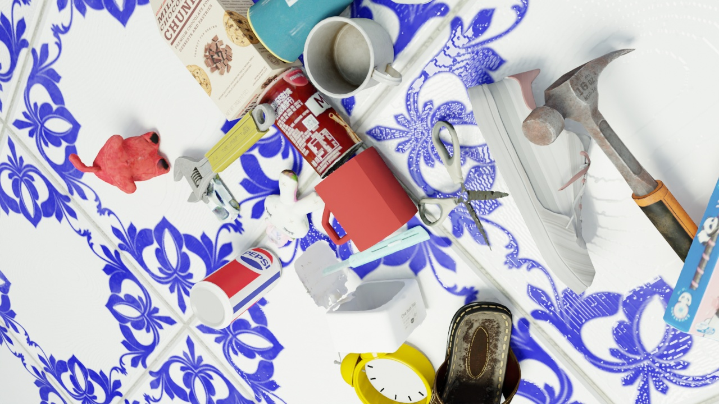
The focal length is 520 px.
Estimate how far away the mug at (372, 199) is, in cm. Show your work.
Edges: (324, 230), (396, 178)
True span across the view ≈ 10.8 cm
Span in the image = √((396 − 324)² + (230 − 178)²) = 89 px
Depth = focal length × true span ÷ span in the image = 520 × 10.8 ÷ 89 = 63.1 cm
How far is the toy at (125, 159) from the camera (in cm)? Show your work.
Edges: (78, 170), (158, 134)
True span across the view ≈ 13.1 cm
Span in the image = √((158 − 78)² + (170 − 134)²) = 88 px
Depth = focal length × true span ÷ span in the image = 520 × 13.1 ÷ 88 = 77.4 cm
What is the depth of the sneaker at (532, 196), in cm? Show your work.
Edges: (488, 83), (587, 288)
True span across the view ≈ 22.7 cm
Span in the image = √((587 − 488)² + (288 − 83)²) = 228 px
Depth = focal length × true span ÷ span in the image = 520 × 22.7 ÷ 228 = 51.8 cm
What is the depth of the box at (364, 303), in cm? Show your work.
Edges: (304, 287), (420, 287)
True span across the view ≈ 14.9 cm
Span in the image = 420 − 304 = 116 px
Depth = focal length × true span ÷ span in the image = 520 × 14.9 ÷ 116 = 66.8 cm
